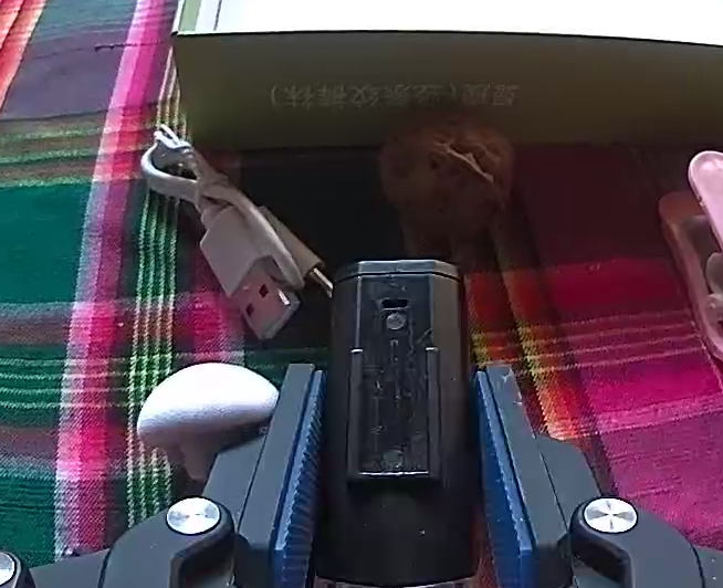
Q: Point [510, 315] or point [139, 91]: which one is nearer the camera?
A: Point [510, 315]
Q: Compute the depth of point [484, 439] in camera coordinates. (Unit: cm) No need to be exact.
A: About 11 cm
Q: Say the depth of point [133, 543]. (Unit: cm) No need to be exact.
A: About 8 cm
Q: please estimate depth for point [210, 198]
(Unit: cm) No need to be exact.
A: About 15 cm
Q: So how far away from us is point [531, 408] in this picture? (Unit: cm) No need to be exact.
A: About 13 cm
Q: Give me the depth of point [203, 2]. (Unit: cm) No need to be exact.
A: About 17 cm
